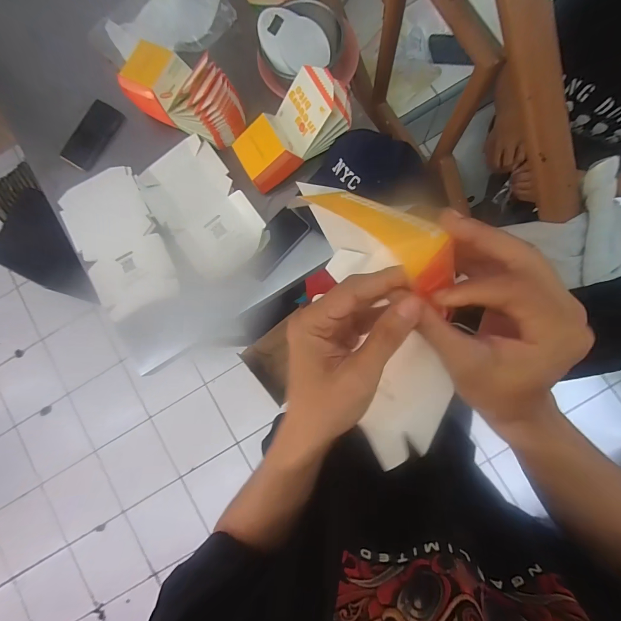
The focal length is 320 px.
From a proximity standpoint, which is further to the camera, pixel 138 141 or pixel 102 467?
pixel 102 467

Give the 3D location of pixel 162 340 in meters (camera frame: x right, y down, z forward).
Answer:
(-0.319, 0.064, 0.698)

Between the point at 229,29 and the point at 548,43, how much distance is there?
2.174ft

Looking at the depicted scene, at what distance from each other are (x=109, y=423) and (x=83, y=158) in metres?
1.316

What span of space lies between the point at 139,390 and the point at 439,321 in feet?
4.951

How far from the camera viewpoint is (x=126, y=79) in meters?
0.638

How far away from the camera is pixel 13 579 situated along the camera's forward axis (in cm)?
137.5

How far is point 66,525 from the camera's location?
1.404 m

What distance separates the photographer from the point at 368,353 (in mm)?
205

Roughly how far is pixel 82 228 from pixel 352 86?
27.22 inches

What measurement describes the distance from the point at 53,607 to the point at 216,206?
1907 millimetres

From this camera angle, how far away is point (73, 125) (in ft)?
2.383

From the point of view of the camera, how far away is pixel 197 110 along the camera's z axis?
61.3 centimetres

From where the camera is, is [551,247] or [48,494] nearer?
[551,247]

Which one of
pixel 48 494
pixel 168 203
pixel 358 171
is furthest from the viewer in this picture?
pixel 48 494

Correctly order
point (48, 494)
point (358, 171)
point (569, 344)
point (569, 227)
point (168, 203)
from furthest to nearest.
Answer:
1. point (48, 494)
2. point (168, 203)
3. point (358, 171)
4. point (569, 227)
5. point (569, 344)

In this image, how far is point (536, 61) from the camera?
360 mm

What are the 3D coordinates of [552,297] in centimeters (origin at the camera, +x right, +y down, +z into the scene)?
(13.7, -0.7, 18.3)

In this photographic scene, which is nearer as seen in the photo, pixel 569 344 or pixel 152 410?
pixel 569 344

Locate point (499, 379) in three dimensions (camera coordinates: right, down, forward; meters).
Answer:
(0.120, 0.044, 0.205)

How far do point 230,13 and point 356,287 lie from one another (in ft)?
2.765

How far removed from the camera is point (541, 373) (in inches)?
7.63

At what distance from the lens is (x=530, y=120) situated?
39.2 centimetres
